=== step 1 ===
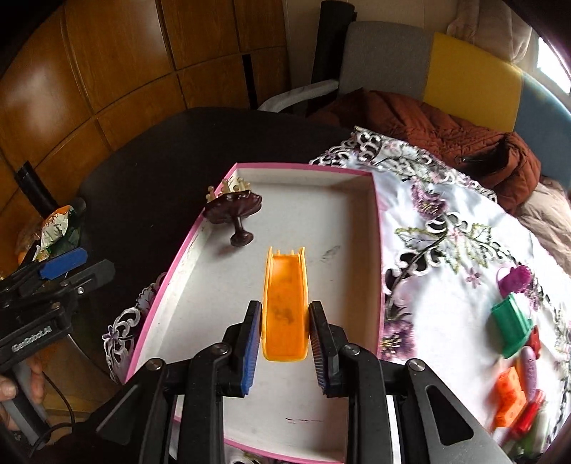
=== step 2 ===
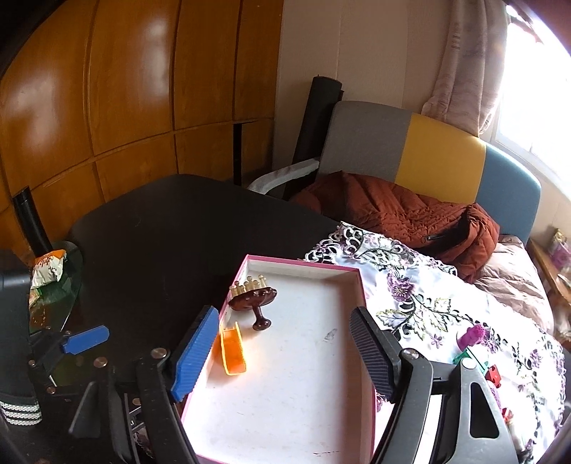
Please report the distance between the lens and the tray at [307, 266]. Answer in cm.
around 34.9 cm

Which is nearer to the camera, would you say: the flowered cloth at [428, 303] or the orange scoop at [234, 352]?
the orange scoop

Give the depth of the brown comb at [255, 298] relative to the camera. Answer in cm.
around 25.9 cm

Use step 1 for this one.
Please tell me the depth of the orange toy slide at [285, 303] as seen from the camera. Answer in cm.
around 11.8 cm

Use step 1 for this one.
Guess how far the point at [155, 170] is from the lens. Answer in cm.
around 37.9 cm

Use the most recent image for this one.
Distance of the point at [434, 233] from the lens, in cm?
around 56.9 cm

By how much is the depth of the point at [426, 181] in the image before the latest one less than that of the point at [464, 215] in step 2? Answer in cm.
27.3 cm

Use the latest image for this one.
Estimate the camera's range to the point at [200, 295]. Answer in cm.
around 31.9 cm

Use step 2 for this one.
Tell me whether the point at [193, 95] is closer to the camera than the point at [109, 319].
no

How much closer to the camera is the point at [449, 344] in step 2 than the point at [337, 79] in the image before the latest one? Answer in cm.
49.4 cm

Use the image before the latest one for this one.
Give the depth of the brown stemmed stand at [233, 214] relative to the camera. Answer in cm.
around 22.1 cm

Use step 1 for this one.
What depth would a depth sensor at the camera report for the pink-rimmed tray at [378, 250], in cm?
around 18.5 cm

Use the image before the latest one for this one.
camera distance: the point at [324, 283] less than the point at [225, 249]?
yes

